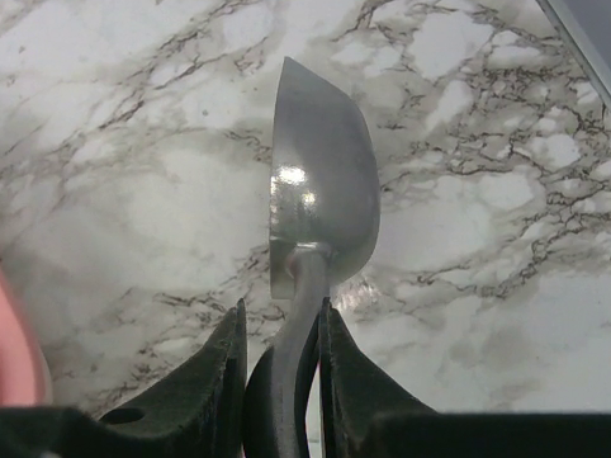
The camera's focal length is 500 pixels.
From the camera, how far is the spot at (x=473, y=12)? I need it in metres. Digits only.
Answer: 0.328
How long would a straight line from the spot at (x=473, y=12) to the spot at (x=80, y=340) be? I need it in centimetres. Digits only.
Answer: 31.1
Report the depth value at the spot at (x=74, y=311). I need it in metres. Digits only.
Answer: 0.267
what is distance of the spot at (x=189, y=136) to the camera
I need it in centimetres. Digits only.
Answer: 29.7
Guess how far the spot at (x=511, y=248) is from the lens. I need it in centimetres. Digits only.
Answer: 28.6
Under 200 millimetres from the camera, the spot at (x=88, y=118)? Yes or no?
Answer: No
